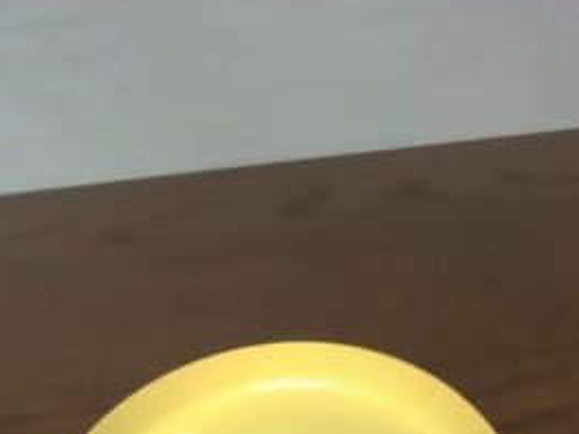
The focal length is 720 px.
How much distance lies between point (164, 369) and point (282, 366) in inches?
3.34

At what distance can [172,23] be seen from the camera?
1.873ft

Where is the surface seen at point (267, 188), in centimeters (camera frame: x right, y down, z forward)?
(-1.8, -2.2, 58.2)

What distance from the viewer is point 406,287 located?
0.435 metres

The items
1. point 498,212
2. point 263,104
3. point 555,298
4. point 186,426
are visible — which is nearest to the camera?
point 186,426

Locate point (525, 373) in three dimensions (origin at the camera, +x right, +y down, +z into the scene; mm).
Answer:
(118, 79, 357)

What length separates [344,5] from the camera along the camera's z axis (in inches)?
22.46

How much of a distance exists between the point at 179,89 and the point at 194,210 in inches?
4.25

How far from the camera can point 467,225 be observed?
1.620ft

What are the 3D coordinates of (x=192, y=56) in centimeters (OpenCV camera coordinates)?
(-7.8, -12.9, 58.3)

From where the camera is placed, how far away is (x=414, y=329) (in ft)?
1.307

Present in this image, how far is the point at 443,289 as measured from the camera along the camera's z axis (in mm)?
429

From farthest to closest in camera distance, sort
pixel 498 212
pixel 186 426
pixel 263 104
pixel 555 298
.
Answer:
pixel 263 104, pixel 498 212, pixel 555 298, pixel 186 426

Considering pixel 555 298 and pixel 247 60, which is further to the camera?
pixel 247 60

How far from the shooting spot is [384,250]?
0.478m

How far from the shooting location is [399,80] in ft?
1.967

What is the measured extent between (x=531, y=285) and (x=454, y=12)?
0.252 metres

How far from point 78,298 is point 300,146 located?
245mm

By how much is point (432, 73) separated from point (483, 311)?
0.256 m

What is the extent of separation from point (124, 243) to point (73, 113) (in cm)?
14.3

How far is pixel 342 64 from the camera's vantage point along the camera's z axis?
0.592 m

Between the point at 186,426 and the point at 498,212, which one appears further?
the point at 498,212

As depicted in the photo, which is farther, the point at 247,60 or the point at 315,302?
the point at 247,60
